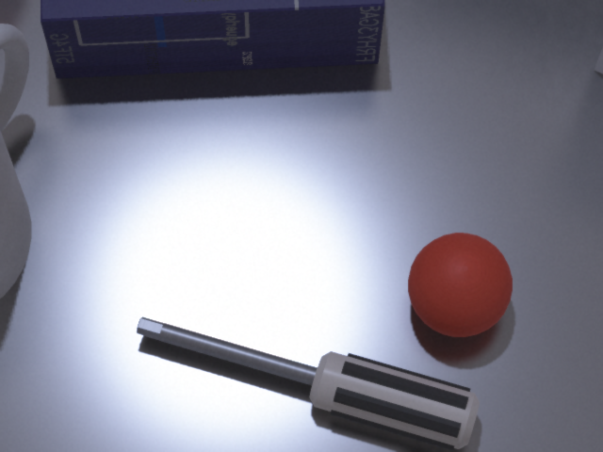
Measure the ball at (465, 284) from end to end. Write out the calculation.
Physical size ≈ 4.2 cm
Opposite edges: (408, 284), (512, 284)
Apparent size = 512 - 408 = 104 px
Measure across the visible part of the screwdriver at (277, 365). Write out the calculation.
Physical size ≈ 14.2 cm
Opposite edges: (138, 325), (474, 423)
Apparent size = √((474 - 138)² + (423 - 325)²) = 350 px
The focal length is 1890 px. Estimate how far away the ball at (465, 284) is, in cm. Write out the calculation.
Distance = focal length · physical size / apparent size = 1890 · 4.2 / 104 = 76.3 cm
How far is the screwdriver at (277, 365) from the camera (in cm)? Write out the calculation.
Distance = focal length · physical size / apparent size = 1890 · 14.2 / 350 = 76.7 cm
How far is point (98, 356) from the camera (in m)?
0.787
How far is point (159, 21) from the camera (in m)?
0.779
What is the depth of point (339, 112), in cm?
82.4
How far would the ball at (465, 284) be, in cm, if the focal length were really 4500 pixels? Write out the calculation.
Distance = focal length · physical size / apparent size = 4500 · 4.2 / 104 = 181.7 cm
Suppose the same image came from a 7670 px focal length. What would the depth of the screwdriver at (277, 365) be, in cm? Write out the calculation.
Distance = focal length · physical size / apparent size = 7670 · 14.2 / 350 = 311.2 cm
